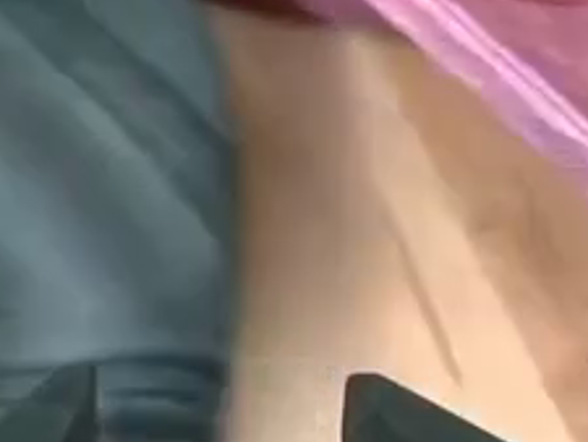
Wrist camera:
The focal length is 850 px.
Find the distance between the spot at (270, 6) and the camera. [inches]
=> The depth is 6.3 in.
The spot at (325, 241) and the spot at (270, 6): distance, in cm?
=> It comes to 4.7 cm.
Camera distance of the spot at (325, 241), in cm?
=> 14.2 cm or so.
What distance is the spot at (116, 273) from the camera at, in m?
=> The depth is 0.125 m.
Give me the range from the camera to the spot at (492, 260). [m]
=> 0.140 m, roughly.
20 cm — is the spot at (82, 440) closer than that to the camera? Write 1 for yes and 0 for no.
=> 1
